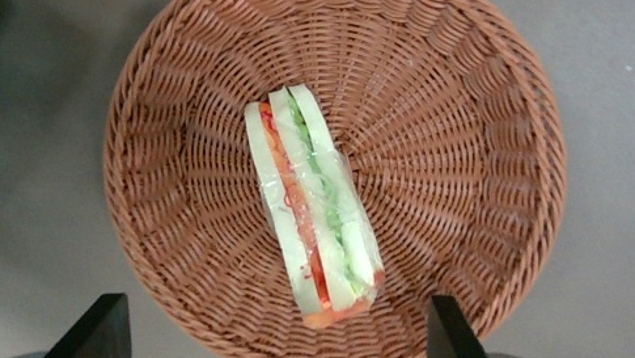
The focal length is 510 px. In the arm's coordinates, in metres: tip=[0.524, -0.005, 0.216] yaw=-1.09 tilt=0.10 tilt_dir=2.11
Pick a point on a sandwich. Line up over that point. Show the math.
Sandwich: at (313, 203)
Going straight down, the gripper lands at: (319, 196)
Offset right in the picture: about -0.003 m
Offset up in the picture: about -0.004 m
Picture right, in the arm's axes = (cos(yaw), sin(yaw)) = (cos(-1.09), sin(-1.09)) = (0.462, -0.887)
Picture up, in the arm's axes = (-sin(yaw), cos(yaw)) = (0.887, 0.462)
Move = offset right * picture right + offset up * picture up = -0.003 * (0.462, -0.887) + (-0.004) * (0.887, 0.462) = (-0.005, 0.001) m
New position = tip + move = (0.524, -0.005) + (-0.005, 0.001) = (0.519, -0.004) m
Distance to move = sqrt((-0.005)^2 + 0.001^2) = 0.005 m
Already lined up (within 0.02 m)? 0.005 < 0.02, so yes
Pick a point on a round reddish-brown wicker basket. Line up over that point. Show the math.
Round reddish-brown wicker basket: at (461, 80)
Going straight down, the gripper lands at: (319, 196)
Offset right in the picture: about 0.090 m
Offset up in the picture: about 0.057 m
Picture right, in the arm's axes = (cos(yaw), sin(yaw)) = (cos(-1.09), sin(-1.09)) = (0.462, -0.887)
Picture up, in the arm's axes = (-sin(yaw), cos(yaw)) = (0.887, 0.462)
Move = offset right * picture right + offset up * picture up = 0.090 * (0.462, -0.887) + 0.057 * (0.887, 0.462) = (0.092, -0.053) m
New position = tip + move = (0.524, -0.005) + (0.092, -0.053) = (0.616, -0.058) m
Distance to move = sqrt(0.092^2 + (-0.053)^2) = 0.106 m
Already lined up (within 0.02 m)? 0.106 >= 0.02, so no
